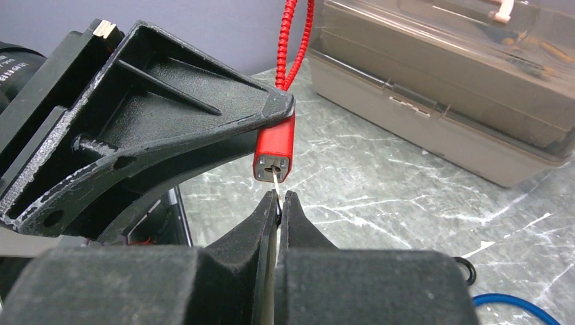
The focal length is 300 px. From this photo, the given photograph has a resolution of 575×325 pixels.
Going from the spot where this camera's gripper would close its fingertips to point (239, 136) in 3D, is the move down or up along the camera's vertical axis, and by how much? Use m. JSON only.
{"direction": "up", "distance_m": 0.033}

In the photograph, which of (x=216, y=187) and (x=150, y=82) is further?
(x=216, y=187)

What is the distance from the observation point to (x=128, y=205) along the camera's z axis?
0.16 meters

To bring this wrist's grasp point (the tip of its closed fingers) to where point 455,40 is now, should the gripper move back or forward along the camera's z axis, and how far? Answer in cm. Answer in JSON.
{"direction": "forward", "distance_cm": 22.7}

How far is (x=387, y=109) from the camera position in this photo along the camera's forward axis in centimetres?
50.2

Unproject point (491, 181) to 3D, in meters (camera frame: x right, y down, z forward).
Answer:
(0.339, 0.034, 0.497)

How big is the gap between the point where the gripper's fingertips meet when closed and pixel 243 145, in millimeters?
44

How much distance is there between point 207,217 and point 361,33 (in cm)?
38.2

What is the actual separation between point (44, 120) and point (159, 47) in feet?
0.19

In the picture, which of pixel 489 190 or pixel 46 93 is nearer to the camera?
pixel 46 93

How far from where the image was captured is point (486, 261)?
0.43 metres

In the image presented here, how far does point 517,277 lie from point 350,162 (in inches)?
11.73

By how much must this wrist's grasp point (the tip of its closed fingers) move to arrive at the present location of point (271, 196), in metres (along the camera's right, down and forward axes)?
(-0.004, -0.003, -0.014)

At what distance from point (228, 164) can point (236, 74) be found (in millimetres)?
410

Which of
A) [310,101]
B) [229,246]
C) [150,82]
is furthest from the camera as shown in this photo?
[310,101]

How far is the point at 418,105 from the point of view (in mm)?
450

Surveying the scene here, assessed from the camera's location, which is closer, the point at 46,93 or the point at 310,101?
the point at 46,93

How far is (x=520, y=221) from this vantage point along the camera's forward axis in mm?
461

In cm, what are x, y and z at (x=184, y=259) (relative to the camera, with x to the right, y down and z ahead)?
(-1.2, 1.1, 3.3)

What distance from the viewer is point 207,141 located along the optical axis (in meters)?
0.14

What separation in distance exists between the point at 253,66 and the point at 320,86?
0.620ft

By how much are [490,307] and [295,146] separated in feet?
1.26

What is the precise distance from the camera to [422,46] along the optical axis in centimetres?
39.9

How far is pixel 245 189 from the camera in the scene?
0.52 meters

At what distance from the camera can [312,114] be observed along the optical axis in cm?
59.2

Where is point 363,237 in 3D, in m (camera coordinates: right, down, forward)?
(0.110, 0.120, 0.462)

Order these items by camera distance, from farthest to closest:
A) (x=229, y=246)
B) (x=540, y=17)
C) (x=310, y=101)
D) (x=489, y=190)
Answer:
(x=310, y=101), (x=489, y=190), (x=540, y=17), (x=229, y=246)
